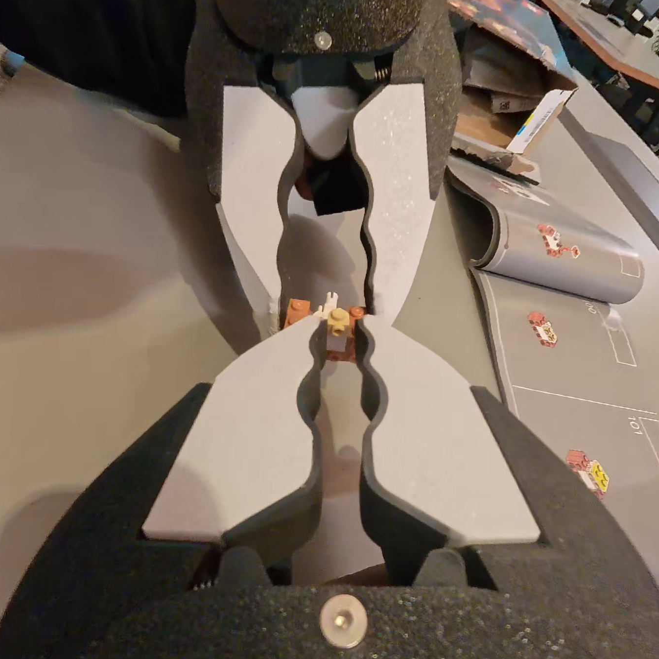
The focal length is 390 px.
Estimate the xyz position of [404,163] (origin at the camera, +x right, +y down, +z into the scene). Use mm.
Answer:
(27, -59, 145)

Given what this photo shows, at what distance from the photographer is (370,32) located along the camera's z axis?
0.462 feet

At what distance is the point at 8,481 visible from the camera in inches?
5.28

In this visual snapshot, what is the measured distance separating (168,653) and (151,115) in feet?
0.994

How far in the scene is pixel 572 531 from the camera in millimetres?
62

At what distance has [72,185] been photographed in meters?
0.218

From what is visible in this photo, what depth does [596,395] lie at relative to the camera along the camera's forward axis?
244 mm

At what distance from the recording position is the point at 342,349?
15.2 centimetres

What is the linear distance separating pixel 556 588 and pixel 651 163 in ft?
2.411

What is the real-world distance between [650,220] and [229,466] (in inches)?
22.03

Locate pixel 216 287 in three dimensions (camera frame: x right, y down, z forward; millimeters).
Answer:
(-58, -21, 207)

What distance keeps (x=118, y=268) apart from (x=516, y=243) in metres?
0.235

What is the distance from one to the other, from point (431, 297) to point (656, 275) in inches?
10.91

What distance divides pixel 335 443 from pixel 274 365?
8.7cm

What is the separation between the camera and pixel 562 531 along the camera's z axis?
6.2cm

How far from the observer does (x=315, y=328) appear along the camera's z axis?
0.386 feet

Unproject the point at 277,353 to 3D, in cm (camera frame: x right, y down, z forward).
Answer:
(-1.4, 0.7, 10.6)

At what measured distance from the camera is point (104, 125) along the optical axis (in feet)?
0.833
